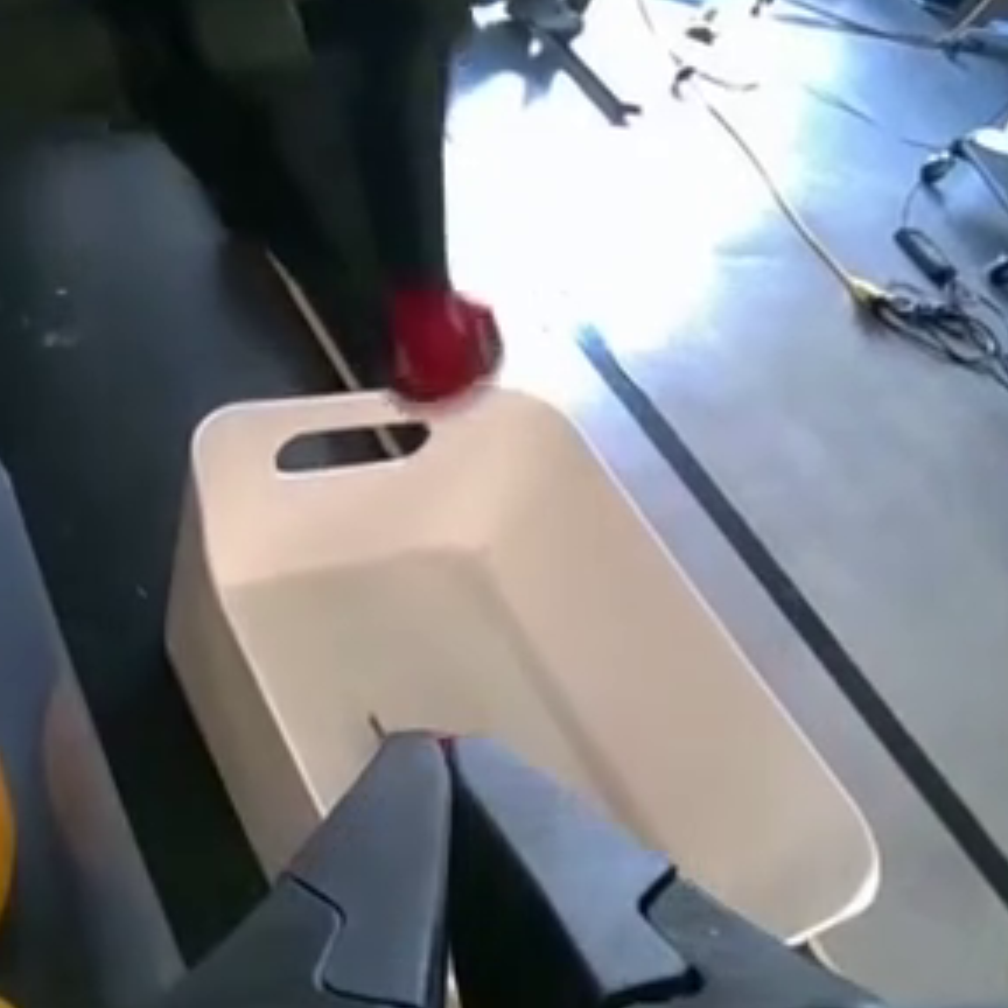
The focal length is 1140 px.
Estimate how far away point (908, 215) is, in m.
3.122
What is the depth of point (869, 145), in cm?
337.5
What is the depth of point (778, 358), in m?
2.395
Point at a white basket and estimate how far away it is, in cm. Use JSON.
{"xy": [446, 589], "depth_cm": 41.8}
